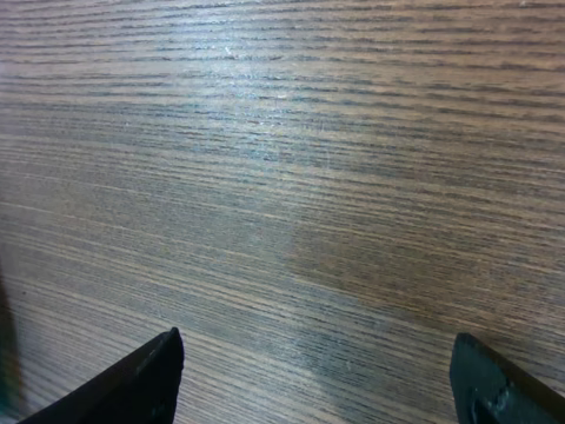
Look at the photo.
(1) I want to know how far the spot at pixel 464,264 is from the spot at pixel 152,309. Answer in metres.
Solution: I get 0.114 m.
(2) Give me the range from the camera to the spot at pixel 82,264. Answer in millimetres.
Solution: Roughly 166 mm.
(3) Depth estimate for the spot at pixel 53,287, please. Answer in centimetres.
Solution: It's roughly 17.7 cm from the lens.
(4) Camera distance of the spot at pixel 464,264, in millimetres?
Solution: Close to 96 mm.
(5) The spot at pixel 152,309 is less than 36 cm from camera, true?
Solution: Yes.
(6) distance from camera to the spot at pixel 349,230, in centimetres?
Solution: Roughly 11.0 cm.
